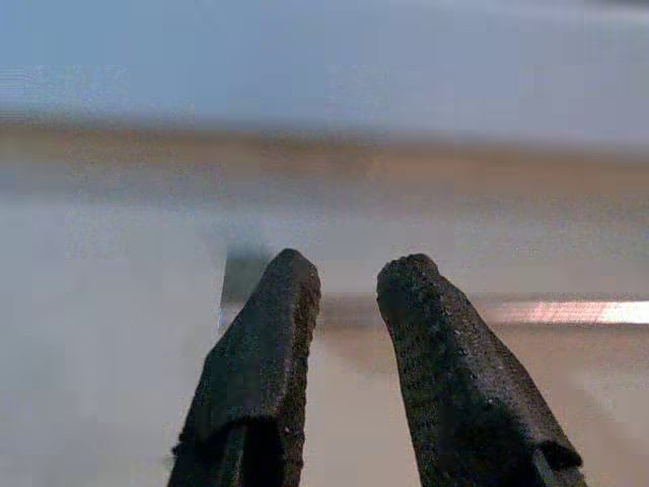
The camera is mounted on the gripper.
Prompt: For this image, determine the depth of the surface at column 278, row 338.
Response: approximately 6.8 cm

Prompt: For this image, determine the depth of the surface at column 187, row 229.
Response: approximately 11.5 cm

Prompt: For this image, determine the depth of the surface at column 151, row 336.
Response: approximately 14.2 cm

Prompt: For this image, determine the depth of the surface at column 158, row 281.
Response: approximately 12.8 cm

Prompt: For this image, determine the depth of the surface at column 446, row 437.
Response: approximately 6.6 cm

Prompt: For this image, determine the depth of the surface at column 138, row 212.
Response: approximately 11.0 cm

